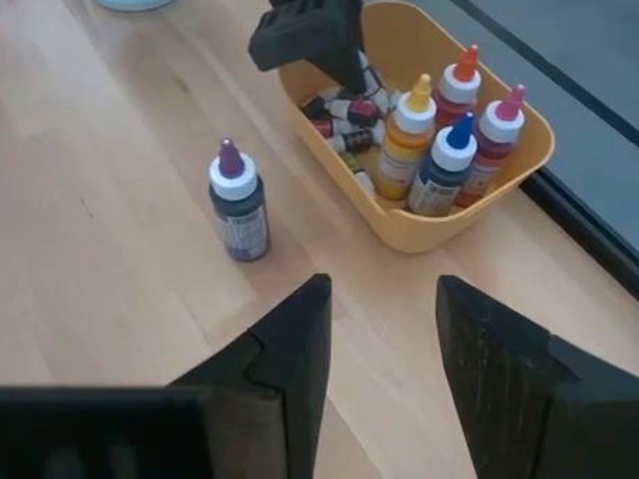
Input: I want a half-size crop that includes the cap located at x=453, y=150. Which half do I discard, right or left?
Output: left
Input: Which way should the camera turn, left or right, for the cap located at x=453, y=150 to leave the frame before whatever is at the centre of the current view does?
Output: left
